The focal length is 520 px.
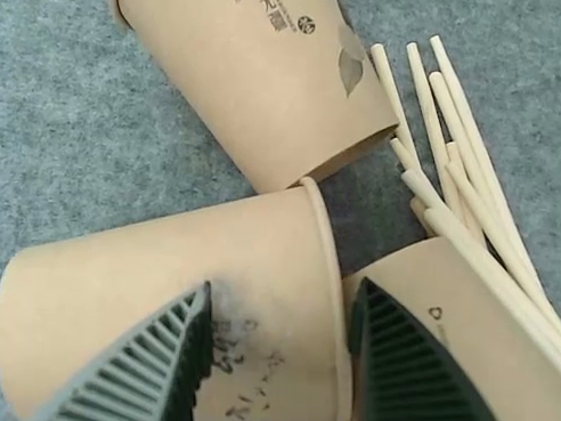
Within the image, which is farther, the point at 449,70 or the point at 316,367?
the point at 449,70

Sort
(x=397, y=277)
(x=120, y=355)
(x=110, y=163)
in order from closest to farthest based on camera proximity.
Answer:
(x=120, y=355), (x=397, y=277), (x=110, y=163)

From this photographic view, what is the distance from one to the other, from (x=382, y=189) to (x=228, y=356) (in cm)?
10.5

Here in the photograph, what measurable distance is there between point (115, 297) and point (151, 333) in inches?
1.33

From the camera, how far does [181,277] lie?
0.426ft

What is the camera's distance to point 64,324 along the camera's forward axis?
13.2 centimetres

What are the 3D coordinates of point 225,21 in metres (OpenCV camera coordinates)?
(-0.015, -0.051, 0.140)

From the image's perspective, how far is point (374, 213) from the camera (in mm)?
204

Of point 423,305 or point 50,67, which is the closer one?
point 423,305

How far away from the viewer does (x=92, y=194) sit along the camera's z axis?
19.1 centimetres

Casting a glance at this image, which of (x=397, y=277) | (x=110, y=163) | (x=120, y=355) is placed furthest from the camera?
(x=110, y=163)

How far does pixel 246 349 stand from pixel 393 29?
160mm

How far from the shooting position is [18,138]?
19.0 centimetres

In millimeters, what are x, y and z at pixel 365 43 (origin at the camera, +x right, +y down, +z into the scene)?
(36, -70, 221)

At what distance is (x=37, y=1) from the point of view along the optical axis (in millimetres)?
203

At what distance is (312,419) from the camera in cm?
13.7

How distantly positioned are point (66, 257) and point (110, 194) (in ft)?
0.171

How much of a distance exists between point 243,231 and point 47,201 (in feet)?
0.303

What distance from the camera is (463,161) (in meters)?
0.196

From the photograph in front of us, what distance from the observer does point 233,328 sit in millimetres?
124

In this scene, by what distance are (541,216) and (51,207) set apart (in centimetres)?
19.0

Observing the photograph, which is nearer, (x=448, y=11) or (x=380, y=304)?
(x=380, y=304)

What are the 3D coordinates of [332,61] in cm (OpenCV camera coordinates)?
(1.4, -4.1, 14.3)
